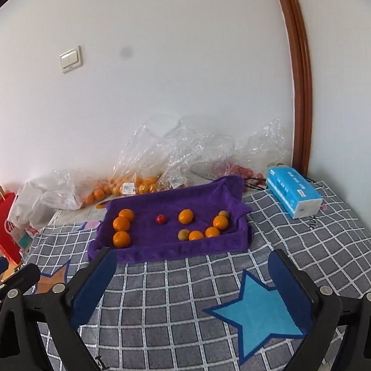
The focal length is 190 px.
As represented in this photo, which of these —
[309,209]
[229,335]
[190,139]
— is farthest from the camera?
[190,139]

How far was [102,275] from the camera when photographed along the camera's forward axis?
88 millimetres

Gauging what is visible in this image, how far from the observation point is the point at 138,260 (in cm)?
35.3

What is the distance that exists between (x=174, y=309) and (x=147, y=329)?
0.190 feet

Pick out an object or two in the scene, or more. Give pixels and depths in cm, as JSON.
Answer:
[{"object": "lone orange", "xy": [185, 217], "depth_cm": 43.1}, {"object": "small red fruit", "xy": [161, 220], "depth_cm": 44.6}, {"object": "blue tissue pack", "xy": [294, 192], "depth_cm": 38.2}, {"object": "purple towel-lined tray", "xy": [159, 251], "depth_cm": 34.9}]

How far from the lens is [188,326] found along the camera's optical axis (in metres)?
0.225

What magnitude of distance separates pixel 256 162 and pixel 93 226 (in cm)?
54.7

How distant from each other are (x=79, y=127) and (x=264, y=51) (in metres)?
0.711

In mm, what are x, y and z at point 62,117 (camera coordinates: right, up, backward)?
(-457, 258, -559)

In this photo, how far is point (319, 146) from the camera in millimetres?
538

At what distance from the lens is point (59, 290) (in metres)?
0.061

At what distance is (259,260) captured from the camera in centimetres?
31.3

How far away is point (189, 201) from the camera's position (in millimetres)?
517

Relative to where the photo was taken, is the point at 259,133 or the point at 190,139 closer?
the point at 190,139

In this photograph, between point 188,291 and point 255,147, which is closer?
point 188,291

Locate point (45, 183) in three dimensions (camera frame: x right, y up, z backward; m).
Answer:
(-0.626, 0.021, -0.670)

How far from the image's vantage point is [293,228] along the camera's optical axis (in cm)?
36.2

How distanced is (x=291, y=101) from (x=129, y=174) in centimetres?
64.7
